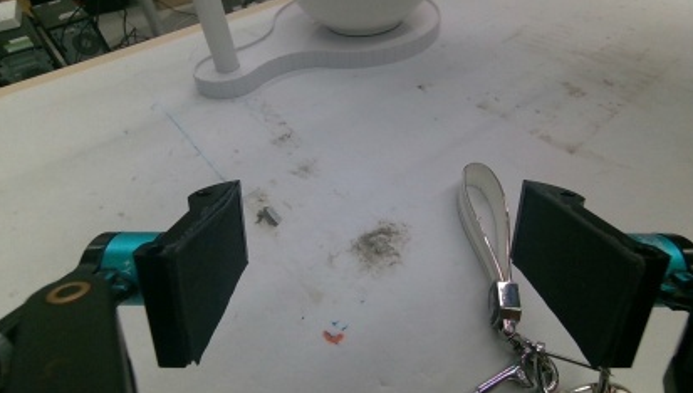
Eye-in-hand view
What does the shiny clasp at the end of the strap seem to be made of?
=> Silver-coloured metal
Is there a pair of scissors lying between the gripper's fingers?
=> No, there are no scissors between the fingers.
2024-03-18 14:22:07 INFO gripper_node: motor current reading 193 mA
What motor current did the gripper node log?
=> The gripper node logged a motor current of 193 mA.
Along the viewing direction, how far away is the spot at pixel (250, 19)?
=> Roughly 16.1 inches from the viewpoint.
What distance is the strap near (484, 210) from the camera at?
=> Looks like 8.0 inches.
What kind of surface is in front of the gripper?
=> It is a white tabletop with dirty smudges and marks on it.
